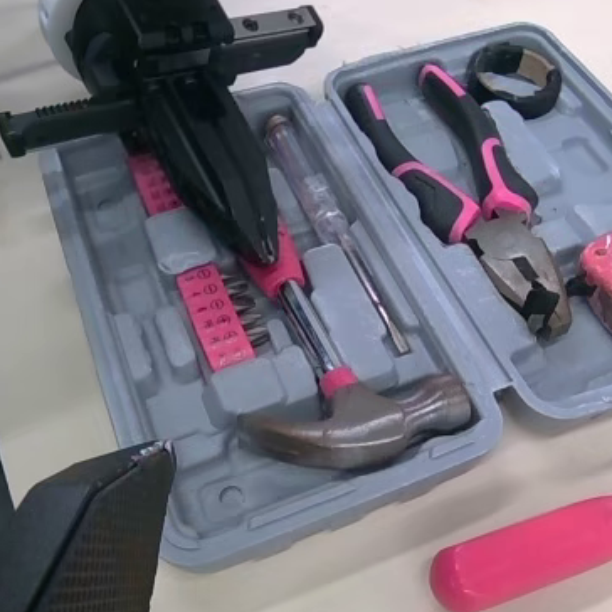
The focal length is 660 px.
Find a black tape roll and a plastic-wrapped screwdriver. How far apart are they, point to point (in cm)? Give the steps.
Black tape roll: pixel (496, 59), depth ≈ 32.0 cm
Plastic-wrapped screwdriver: pixel (306, 180), depth ≈ 27.5 cm
Gap across the image ≈ 11.7 cm
Depth gap = 32.0 − 27.5 = 4.5 cm
Distance = √(gap across the image² + depth gap²) = √(11.7² + 4.5²) = 12.5 cm
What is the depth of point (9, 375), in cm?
24.6
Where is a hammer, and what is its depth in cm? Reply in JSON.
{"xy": [370, 427], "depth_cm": 21.3}
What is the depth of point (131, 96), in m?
0.242
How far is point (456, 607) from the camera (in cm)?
19.3
